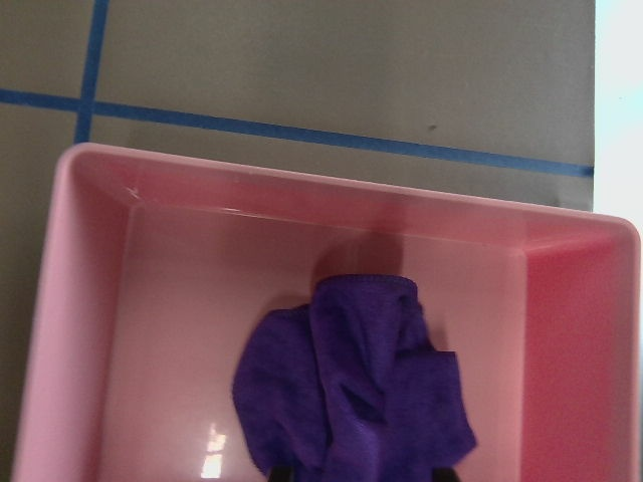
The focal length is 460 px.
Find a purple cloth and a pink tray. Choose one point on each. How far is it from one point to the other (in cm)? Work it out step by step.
Purple cloth: at (347, 396), depth ≈ 28.3 cm
Pink tray: at (173, 250), depth ≈ 32.8 cm
Gap across the image ≈ 14.9 cm
Depth gap = 32.8 − 28.3 = 4.5 cm
Total distance = √(gap across the image² + depth gap²) = √(14.9² + 4.5²) = 15.6 cm
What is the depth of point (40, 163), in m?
0.33
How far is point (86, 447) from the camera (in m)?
0.29
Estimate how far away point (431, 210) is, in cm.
28.0
